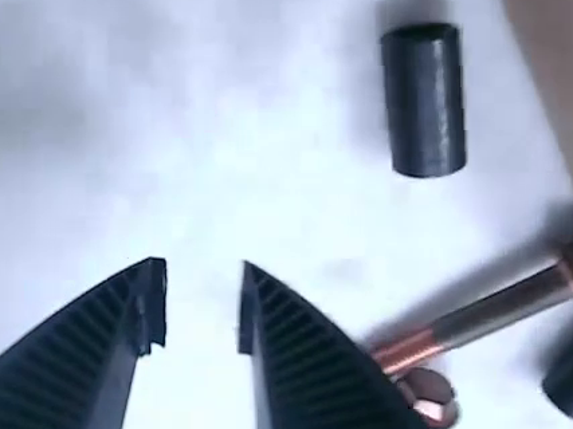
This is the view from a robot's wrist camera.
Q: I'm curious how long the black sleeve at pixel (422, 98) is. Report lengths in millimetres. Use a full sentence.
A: The longest side of the black sleeve at pixel (422, 98) is approximately 36 millimetres.
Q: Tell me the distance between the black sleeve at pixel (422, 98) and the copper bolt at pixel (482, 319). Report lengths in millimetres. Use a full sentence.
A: From the black sleeve at pixel (422, 98) to the copper bolt at pixel (482, 319) it is 72 millimetres.
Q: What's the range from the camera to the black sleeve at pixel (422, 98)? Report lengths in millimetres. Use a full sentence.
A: The depth of the black sleeve at pixel (422, 98) is 142 millimetres.
